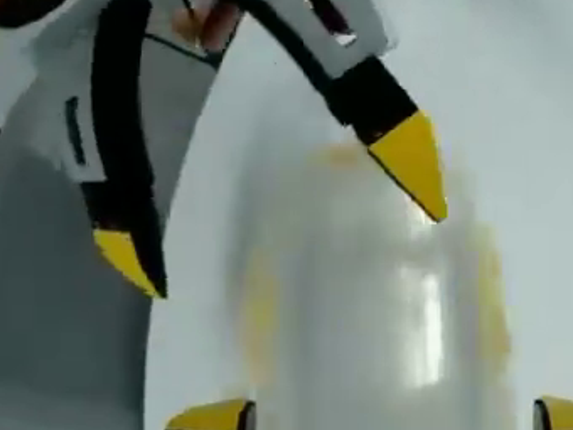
A string stretched from pixel (307, 22) to pixel (176, 144) would measure 332 millimeters.
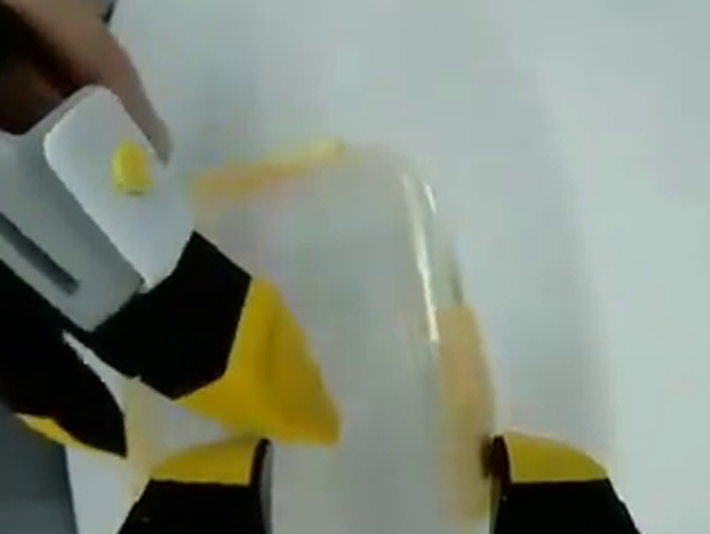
A string stretched from pixel (459, 47) to pixel (563, 312) would measure 150 millimeters.
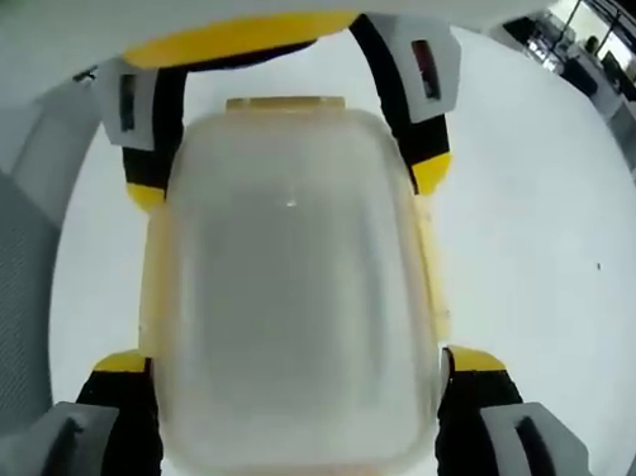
A string stretched from pixel (485, 369) to pixel (105, 370) would measure 138 millimeters.
